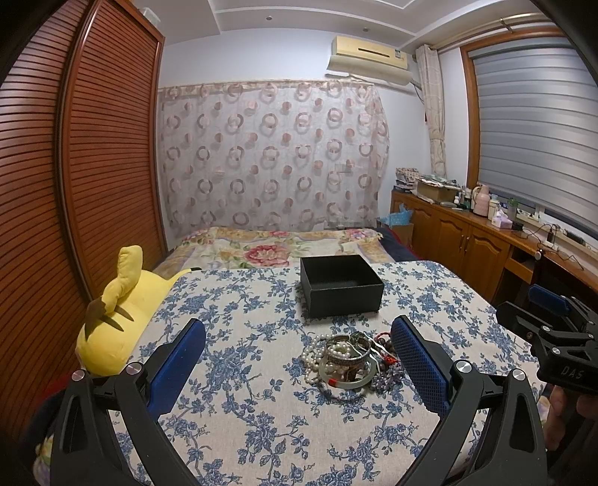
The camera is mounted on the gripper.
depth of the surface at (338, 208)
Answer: 2.31 m
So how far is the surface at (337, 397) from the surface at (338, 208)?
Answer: 2.20 m
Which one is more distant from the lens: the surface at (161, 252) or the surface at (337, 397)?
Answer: the surface at (161, 252)
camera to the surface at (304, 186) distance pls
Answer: 2.19 m
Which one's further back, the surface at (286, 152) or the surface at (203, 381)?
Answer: the surface at (286, 152)
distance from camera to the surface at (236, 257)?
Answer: 1.24 m
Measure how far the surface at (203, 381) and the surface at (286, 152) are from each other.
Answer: 2.12 m
